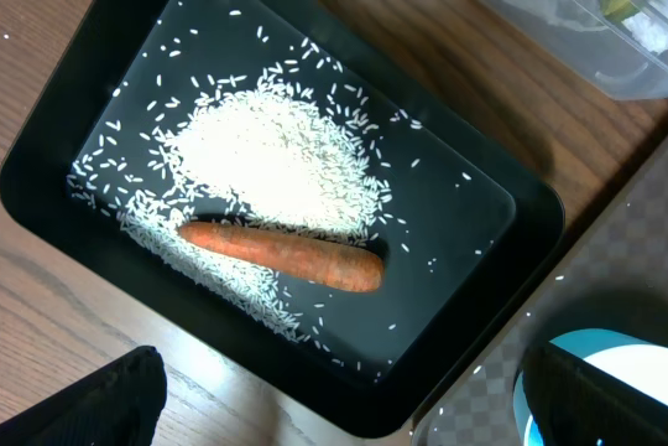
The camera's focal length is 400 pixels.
<question>Want the black tray seen at (x=449, y=305) closer to the image centre? Push it from which side, right or left?</question>
<answer>right</answer>
<question>Should the operator aim the camera further left or right to push the black tray seen at (x=449, y=305) out of the frame sooner?</question>
<answer>left</answer>
